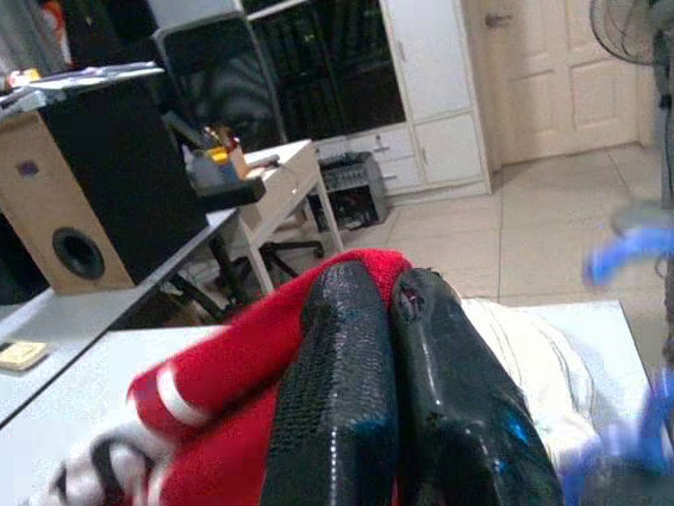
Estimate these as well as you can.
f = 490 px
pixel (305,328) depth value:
8.0 cm
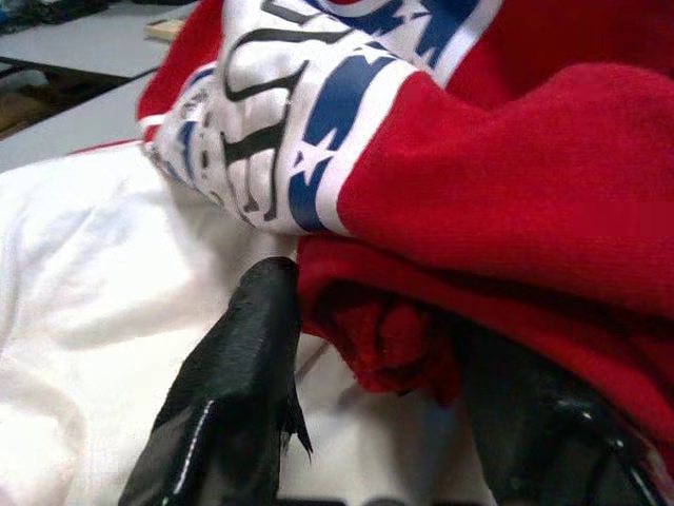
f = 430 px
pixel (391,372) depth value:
9.2 cm
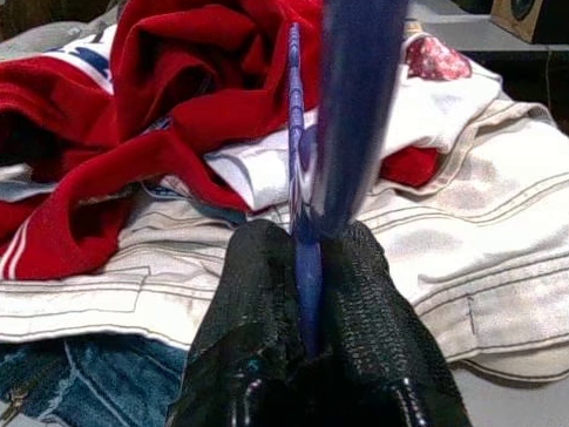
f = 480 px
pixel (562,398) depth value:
22.2 cm
